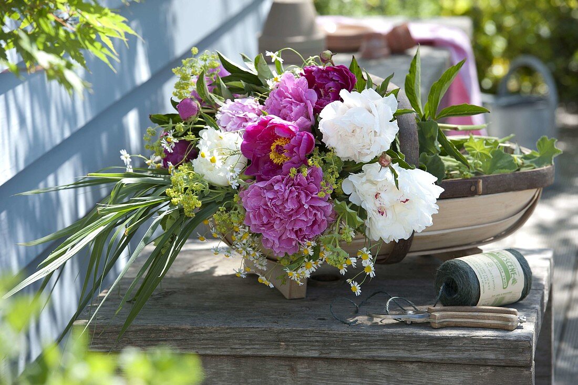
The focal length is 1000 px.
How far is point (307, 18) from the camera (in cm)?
193.1
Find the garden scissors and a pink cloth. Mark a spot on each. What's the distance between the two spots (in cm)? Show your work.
Garden scissors: pixel (458, 316), depth ≈ 115.9 cm
Pink cloth: pixel (435, 39), depth ≈ 264.3 cm
Offset across the image ≈ 58.1 cm
Depth offset = 264.3 - 115.9 = 148.4 cm
Distance = sqrt(offset across the image^2 + depth offset^2) = sqrt(58.1^2 + 148.4^2) = 159.4 cm
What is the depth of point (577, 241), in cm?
267.6
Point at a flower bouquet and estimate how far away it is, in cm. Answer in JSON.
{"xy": [279, 174], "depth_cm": 113.5}
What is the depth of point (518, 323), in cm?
115.3
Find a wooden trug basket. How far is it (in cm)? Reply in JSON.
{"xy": [456, 212], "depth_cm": 127.4}
